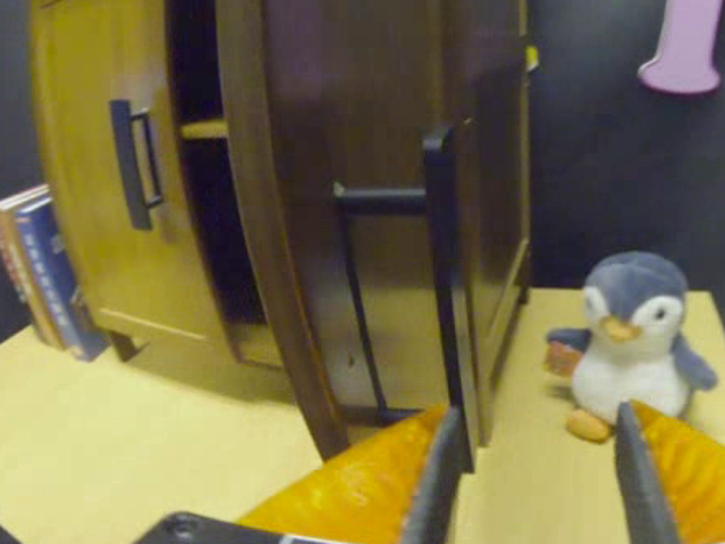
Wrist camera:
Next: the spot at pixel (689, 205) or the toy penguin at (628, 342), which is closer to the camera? The toy penguin at (628, 342)
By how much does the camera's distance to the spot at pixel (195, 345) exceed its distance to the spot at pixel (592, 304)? Approx. 96 mm
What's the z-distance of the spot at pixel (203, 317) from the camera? Approx. 542 mm
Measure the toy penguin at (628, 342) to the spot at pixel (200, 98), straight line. Approx. 482 mm
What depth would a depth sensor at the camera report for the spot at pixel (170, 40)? Approx. 400 mm
